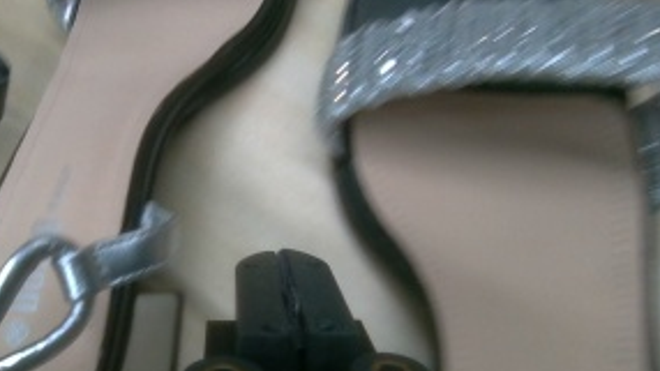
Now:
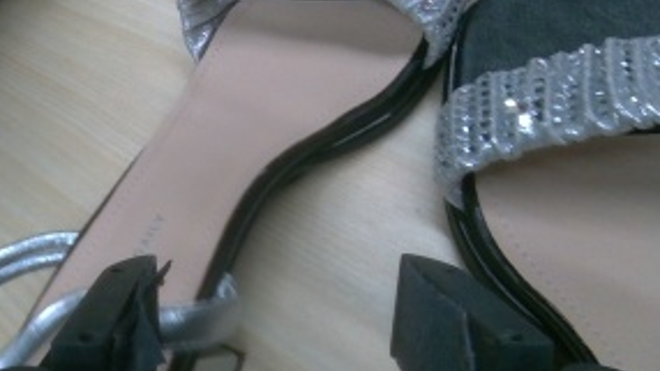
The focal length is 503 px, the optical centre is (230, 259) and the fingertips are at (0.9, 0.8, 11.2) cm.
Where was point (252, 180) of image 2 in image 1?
[147, 124]
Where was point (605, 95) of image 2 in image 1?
[455, 49]
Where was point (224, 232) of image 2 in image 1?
[133, 174]
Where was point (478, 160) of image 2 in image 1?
[344, 109]
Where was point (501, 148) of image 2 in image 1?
[364, 98]
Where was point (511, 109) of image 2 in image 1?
[376, 60]
